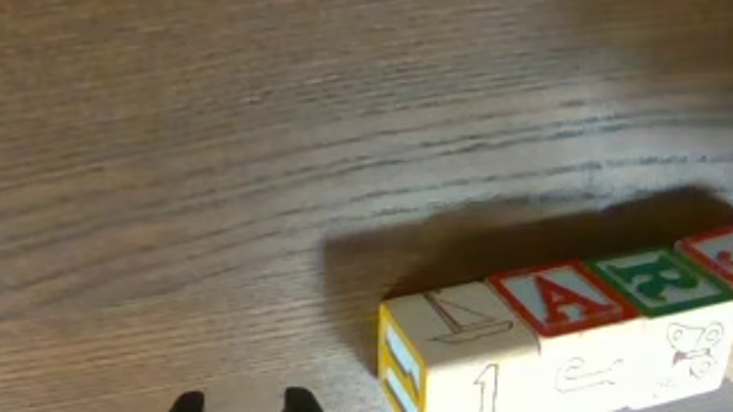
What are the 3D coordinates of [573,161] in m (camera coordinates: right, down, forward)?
(0.055, -0.012, 0.211)

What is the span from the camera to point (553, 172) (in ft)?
0.691

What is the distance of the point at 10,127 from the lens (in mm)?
152

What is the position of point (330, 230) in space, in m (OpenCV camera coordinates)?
(-0.010, 0.006, 0.193)

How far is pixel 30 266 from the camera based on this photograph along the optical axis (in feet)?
0.550

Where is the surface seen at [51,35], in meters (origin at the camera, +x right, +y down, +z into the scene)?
(-0.066, -0.036, 0.146)

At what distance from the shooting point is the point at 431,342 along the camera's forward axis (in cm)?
19.3

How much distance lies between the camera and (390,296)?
21.0 centimetres

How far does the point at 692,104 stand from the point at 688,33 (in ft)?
0.070

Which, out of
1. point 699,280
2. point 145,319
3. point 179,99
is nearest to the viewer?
point 179,99

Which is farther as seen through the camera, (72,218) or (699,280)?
(699,280)

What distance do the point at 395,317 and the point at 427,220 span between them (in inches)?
1.06

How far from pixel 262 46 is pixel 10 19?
0.054 m

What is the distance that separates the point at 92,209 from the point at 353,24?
7.4cm

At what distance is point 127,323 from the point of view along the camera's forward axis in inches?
7.24

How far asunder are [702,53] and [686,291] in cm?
6.4

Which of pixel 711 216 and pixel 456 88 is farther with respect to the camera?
pixel 711 216

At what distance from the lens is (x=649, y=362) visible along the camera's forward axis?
0.210m

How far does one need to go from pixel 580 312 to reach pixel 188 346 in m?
0.102

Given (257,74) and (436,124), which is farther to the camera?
(436,124)

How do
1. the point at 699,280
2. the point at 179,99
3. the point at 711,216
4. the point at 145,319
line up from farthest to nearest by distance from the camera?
the point at 711,216 → the point at 699,280 → the point at 145,319 → the point at 179,99

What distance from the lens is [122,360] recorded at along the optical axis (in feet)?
0.617

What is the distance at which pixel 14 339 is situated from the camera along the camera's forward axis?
0.572ft
